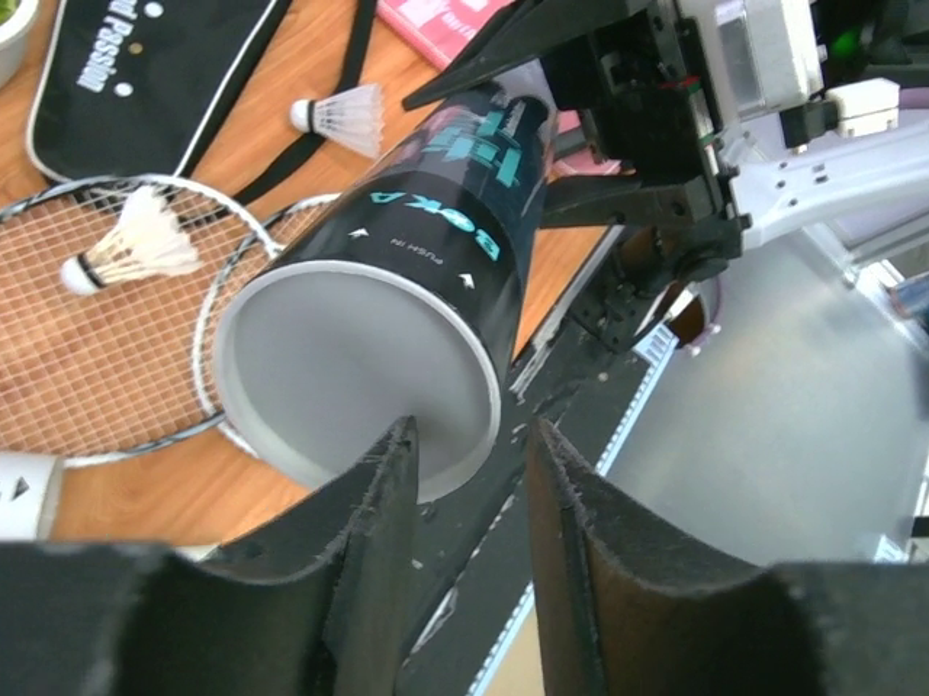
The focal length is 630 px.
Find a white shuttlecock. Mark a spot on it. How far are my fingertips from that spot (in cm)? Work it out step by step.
Where the fingertips would meet: pixel (471, 427), depth ≈ 14.9 cm
White shuttlecock: pixel (340, 116), depth ≈ 52.8 cm
Forward = object depth - fingertip depth = 52.8 - 14.9 = 37.9 cm
Right of the fingertips ≈ -11.4 cm
Down from the fingertips ≈ -21.8 cm
Distance = √(forward² + right² + down²) = √(37.9² + (-11.4)² + (-21.8)²) = 45.2 cm
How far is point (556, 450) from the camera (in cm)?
11.8
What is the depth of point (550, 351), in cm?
59.6
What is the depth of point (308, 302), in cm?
13.4
